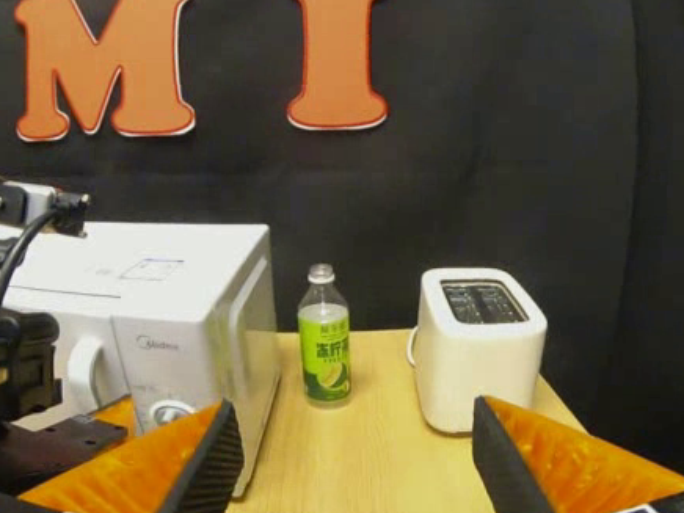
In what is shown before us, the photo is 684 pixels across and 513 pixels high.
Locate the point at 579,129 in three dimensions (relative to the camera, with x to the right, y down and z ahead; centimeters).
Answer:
(38.8, -22.3, 72.1)

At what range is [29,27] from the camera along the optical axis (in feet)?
2.12

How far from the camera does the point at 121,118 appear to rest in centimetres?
71.0

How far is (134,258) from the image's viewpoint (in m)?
0.46

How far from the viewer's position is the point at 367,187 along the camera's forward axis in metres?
0.76

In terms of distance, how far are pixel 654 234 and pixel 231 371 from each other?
2.296ft

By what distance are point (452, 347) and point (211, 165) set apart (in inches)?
18.96

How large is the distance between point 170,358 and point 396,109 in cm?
53.7

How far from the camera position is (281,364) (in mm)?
683

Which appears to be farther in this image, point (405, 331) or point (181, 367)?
point (405, 331)

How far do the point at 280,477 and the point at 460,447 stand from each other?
0.19 meters

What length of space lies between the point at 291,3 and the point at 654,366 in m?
0.92

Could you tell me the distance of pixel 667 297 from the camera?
2.312 feet

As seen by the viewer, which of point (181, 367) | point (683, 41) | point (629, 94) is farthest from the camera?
point (629, 94)

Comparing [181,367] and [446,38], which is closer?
[181,367]

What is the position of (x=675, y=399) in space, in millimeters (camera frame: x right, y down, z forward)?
(565, 306, 690)

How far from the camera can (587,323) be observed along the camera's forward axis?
82.9 cm

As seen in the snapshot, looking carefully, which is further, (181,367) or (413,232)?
(413,232)

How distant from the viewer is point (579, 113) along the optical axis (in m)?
0.71

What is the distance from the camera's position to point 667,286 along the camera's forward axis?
703 millimetres

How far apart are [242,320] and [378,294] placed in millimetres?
400

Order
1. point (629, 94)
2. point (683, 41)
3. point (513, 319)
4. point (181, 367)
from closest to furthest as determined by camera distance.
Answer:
point (181, 367) < point (513, 319) < point (683, 41) < point (629, 94)

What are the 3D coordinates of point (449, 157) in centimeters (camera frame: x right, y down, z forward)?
(16.6, -17.0, 74.1)
